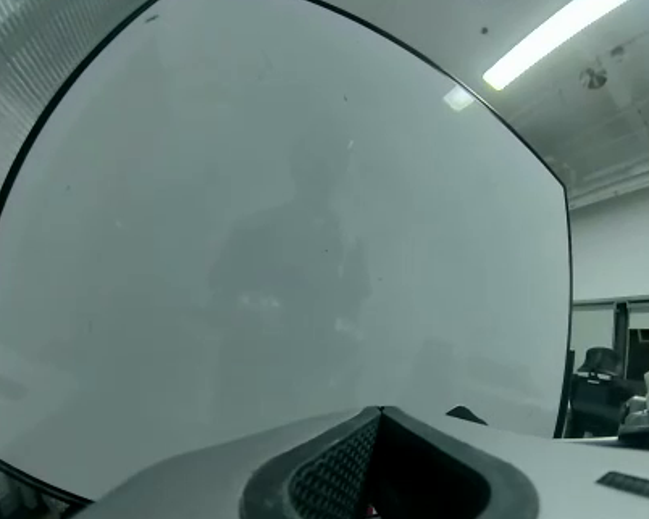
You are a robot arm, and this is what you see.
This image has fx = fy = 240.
- How far off is the spot at pixel (283, 252) from the spot at pixel (462, 158)? Give it in cm. Number only.
= 33.9
- Looking at this photo, what's the depth of the spot at pixel (498, 76)? Give it in cm. Number only.
= 121.0
- Which one is closer to the lens, the spot at pixel (376, 265) or the spot at pixel (234, 323), in this image?
= spot at pixel (234, 323)
